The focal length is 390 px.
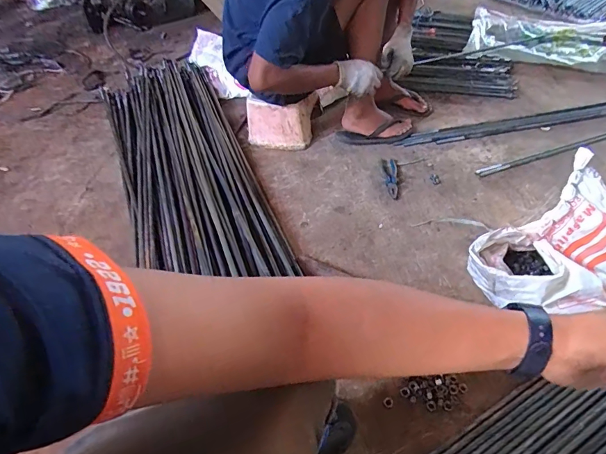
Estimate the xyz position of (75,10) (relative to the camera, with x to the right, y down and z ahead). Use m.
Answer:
(-1.231, -1.184, 2.290)

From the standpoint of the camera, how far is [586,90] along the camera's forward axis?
1.409m

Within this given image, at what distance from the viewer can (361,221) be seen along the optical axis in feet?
3.506

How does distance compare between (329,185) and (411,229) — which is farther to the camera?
(329,185)

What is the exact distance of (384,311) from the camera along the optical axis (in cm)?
30.4

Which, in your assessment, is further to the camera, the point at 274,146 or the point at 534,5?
the point at 534,5

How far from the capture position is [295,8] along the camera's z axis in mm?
889

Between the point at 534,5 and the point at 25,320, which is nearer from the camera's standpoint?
the point at 25,320

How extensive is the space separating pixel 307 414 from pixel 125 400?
0.525 feet

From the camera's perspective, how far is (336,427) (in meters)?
0.707

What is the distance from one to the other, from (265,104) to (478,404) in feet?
3.191

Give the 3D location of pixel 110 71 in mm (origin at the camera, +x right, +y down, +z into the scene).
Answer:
(-831, -683, 1816)

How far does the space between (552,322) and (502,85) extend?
137.9cm

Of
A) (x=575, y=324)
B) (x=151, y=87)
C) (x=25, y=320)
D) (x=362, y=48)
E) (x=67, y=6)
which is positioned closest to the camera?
(x=25, y=320)

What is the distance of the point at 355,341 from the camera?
11.84 inches

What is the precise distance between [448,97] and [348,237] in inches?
30.31

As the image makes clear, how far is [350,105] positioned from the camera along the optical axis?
1.271 metres

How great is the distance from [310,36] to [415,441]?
927mm

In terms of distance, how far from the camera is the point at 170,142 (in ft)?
4.013

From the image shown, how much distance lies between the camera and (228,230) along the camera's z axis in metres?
0.981

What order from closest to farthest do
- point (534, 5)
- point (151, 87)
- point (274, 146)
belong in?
point (274, 146) < point (151, 87) < point (534, 5)

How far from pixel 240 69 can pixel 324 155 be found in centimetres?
36.1

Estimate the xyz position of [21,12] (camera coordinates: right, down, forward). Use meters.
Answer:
(-1.360, -1.048, 2.068)
